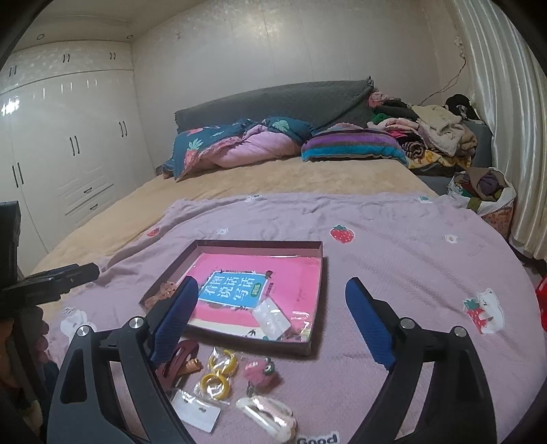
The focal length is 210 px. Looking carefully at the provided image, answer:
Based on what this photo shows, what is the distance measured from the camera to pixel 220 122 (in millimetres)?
2008

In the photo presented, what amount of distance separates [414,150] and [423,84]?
43.20 inches

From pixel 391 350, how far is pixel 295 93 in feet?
7.191

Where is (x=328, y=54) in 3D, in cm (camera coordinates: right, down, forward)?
(58.7, -176.9, 158.9)

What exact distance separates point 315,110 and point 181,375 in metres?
2.103

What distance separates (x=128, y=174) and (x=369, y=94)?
2959mm

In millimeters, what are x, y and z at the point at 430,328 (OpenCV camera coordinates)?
(235, 153, 214)

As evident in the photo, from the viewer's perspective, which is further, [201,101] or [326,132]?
[201,101]

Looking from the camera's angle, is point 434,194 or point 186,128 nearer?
point 434,194

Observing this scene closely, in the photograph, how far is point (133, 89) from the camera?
2.049m

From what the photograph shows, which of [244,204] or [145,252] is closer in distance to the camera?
[145,252]

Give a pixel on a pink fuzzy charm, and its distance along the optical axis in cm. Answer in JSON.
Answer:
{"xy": [260, 371], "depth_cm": 20.1}

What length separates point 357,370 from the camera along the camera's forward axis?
19.9cm

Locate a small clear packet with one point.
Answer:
(272,318)

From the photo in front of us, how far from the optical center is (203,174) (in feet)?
4.512

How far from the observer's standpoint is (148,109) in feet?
7.318

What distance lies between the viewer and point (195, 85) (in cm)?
201.3

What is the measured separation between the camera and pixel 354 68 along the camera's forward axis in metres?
1.583

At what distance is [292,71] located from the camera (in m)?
1.772

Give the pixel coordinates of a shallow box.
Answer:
(316,266)
